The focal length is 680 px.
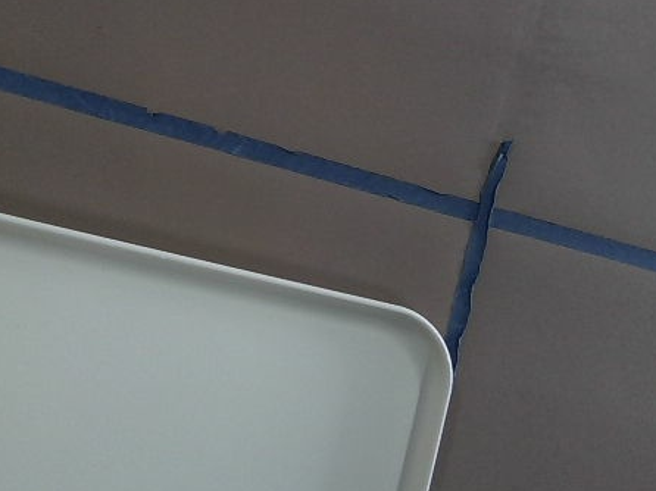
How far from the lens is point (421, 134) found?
0.331 m

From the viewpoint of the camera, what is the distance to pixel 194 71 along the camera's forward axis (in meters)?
0.309

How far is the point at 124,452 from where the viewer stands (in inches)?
11.98

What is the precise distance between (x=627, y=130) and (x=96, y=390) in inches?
11.40

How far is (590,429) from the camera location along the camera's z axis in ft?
1.156

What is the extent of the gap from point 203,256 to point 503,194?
0.493 ft

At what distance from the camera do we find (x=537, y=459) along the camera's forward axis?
347mm

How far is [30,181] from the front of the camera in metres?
0.296

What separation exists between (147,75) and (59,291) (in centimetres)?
10.3

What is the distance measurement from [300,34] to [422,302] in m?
0.140

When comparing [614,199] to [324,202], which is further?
[614,199]

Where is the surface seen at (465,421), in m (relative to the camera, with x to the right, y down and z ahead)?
(0.068, 0.086, 0.338)

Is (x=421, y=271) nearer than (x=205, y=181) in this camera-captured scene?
No

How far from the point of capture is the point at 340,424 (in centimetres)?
32.3

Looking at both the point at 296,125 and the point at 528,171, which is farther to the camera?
the point at 528,171

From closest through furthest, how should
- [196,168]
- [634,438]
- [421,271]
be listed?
[196,168]
[421,271]
[634,438]

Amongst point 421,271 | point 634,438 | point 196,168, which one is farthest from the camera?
point 634,438

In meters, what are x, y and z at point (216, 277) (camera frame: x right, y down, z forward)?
(-0.050, 0.014, 0.309)

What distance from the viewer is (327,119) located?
1.056 feet

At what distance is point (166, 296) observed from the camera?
12.07 inches

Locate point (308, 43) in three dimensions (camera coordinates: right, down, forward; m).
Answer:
(-0.009, -0.095, 0.320)

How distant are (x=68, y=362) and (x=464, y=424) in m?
0.188

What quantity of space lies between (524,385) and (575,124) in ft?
0.443
